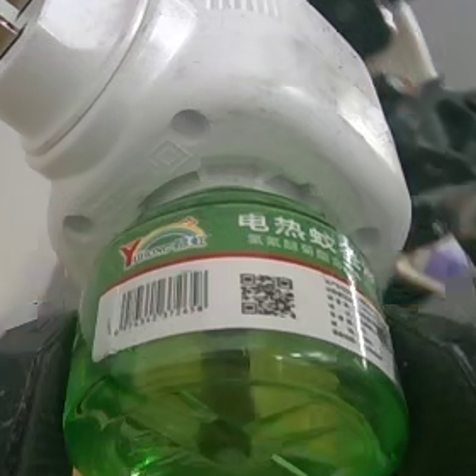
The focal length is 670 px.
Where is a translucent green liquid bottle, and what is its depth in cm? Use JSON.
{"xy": [216, 327], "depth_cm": 7.2}
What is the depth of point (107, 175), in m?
0.10
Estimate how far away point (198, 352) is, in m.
0.07
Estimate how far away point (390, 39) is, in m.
0.22
